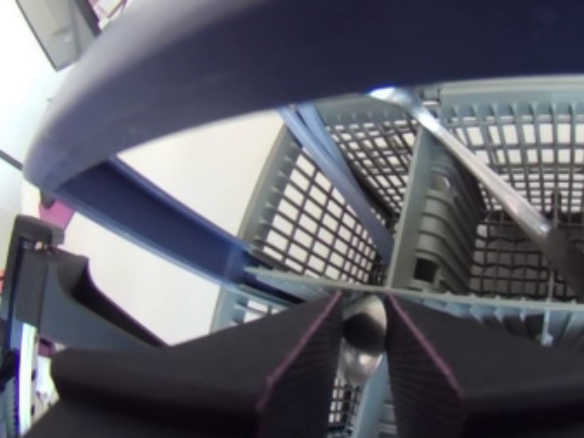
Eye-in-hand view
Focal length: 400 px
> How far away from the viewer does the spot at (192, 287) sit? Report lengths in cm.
34.3cm
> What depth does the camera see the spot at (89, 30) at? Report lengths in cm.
72.4cm
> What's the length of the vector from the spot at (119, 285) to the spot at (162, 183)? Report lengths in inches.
5.0in
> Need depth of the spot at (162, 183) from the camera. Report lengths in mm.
443mm
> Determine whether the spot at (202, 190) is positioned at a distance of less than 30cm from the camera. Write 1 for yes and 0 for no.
0
